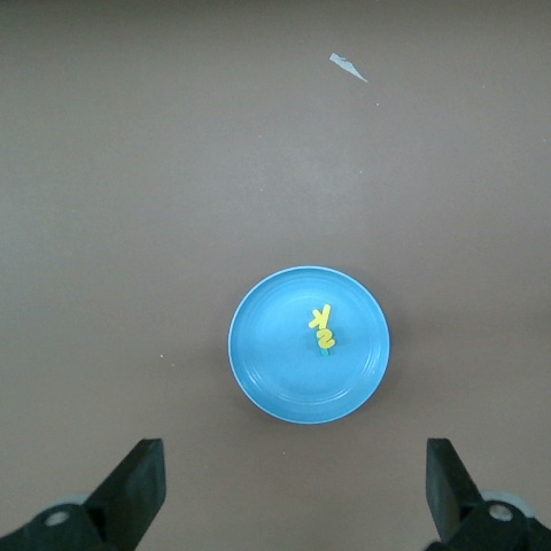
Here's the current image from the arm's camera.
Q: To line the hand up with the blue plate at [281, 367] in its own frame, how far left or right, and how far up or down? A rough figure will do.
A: left by 0.05 metres, down by 0.08 metres
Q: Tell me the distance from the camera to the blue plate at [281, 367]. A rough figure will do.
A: roughly 0.57 metres
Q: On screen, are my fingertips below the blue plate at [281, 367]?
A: yes
